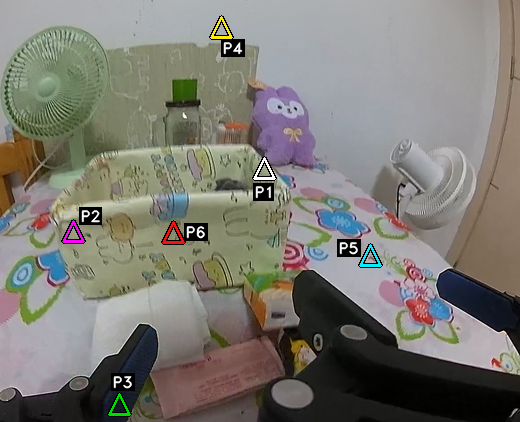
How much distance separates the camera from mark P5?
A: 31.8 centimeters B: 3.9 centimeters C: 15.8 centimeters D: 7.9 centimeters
A
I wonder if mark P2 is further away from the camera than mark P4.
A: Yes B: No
B
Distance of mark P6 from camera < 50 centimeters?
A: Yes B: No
A
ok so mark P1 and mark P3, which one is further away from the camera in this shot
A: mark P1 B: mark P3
A
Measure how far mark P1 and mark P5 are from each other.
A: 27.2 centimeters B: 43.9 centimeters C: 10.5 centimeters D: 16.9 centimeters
D
